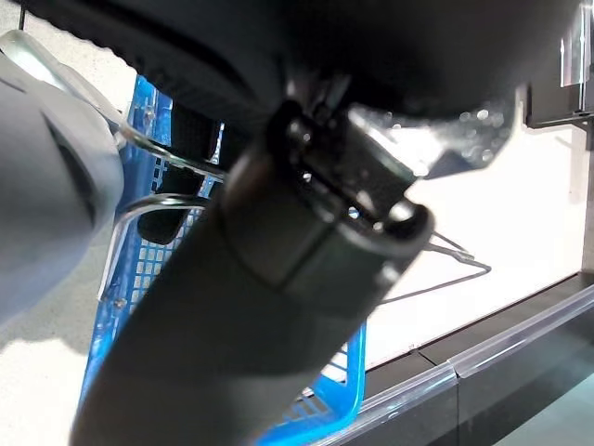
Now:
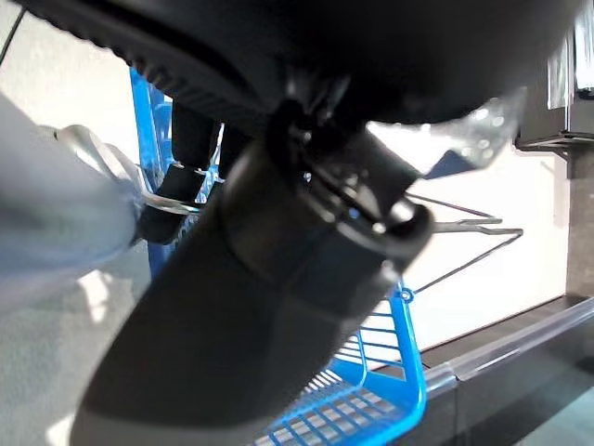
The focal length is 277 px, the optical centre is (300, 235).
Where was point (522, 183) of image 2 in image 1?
[534, 164]
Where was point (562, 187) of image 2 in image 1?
[581, 160]
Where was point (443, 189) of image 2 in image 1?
[444, 184]
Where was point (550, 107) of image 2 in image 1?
[563, 84]
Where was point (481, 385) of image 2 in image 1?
[483, 378]
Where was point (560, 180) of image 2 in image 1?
[578, 153]
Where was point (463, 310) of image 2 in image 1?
[469, 301]
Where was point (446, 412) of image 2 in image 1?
[448, 406]
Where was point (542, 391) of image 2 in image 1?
[549, 375]
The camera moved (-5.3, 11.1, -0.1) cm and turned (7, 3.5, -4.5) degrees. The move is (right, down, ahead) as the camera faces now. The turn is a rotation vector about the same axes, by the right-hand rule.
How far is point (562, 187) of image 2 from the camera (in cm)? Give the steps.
In image 1: (581, 160)
Lens distortion: small
With the camera's turn undone = (581, 160) rotated by (-7, -3.5, 4.5) degrees = (547, 218)
Shift in y = 218 - 187 = 31 px
Pixels from centre = 218 - 235 = -17 px
Depth = (focal length · move down - pixels from centre · move ahead) / shift = (277 · 11.1 - (-17) · (-0.1)) / 31 = (3074.7 - 1.7) / 31 = 3073 / 31 = 99.1 cm
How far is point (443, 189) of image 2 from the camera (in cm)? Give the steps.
In image 1: (444, 184)
Lens distortion: small
With the camera's turn undone = (444, 184) rotated by (-7, -3.5, 4.5) degrees = (424, 230)
Shift in y = 230 - 189 = 41 px
Pixels from centre = 230 - 235 = -5 px
Depth = (focal length · move down - pixels from centre · move ahead) / shift = (277 · 11.1 - (-5) · (-0.1)) / 41 = (3074.7 - 0.5) / 41 = 3074.2 / 41 = 75.0 cm
